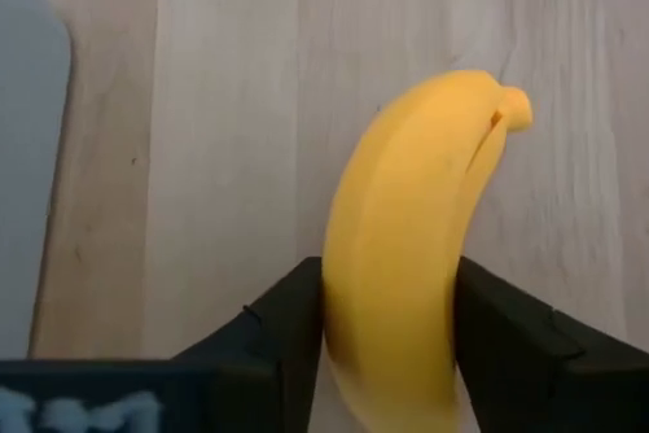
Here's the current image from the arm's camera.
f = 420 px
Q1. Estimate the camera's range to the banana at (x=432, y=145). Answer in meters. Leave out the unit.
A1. 0.09

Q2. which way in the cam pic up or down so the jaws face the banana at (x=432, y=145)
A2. up

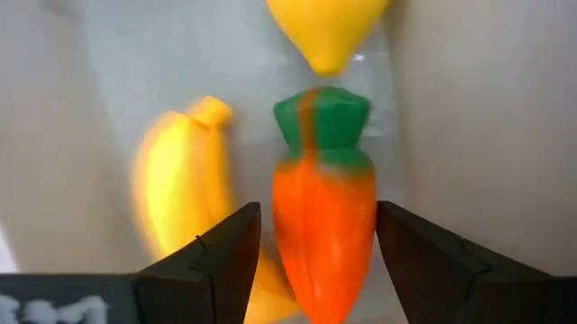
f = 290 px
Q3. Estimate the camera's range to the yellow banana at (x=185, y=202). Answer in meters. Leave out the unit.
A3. 0.10

